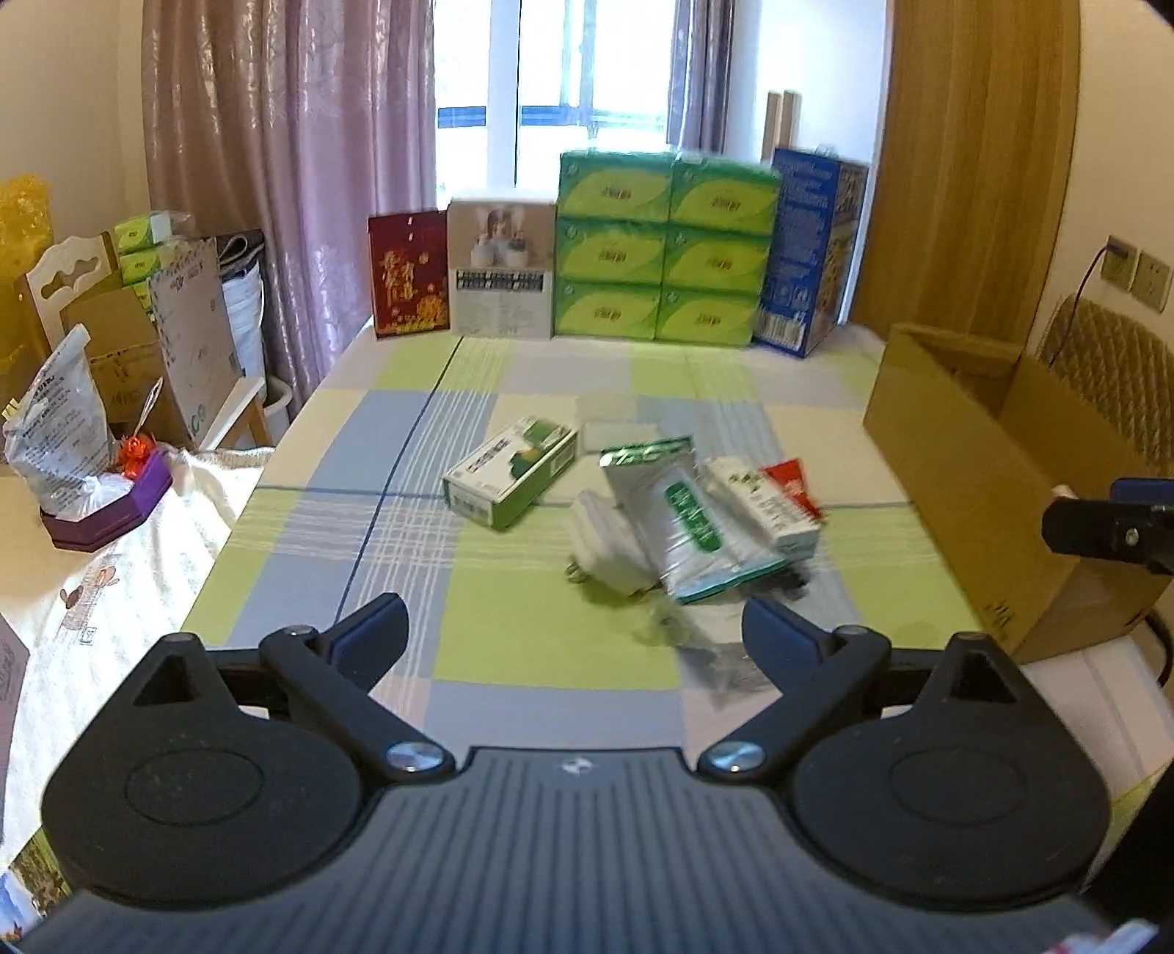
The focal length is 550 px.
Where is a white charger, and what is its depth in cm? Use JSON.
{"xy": [610, 555], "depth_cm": 33.0}
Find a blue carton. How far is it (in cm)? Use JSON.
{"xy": [808, 250], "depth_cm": 61.2}
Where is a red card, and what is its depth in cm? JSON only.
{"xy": [408, 272], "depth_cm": 62.5}
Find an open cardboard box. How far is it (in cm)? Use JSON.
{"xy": [976, 470], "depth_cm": 35.3}
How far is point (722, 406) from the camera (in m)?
0.579
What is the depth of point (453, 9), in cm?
118.5
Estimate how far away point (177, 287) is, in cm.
88.8
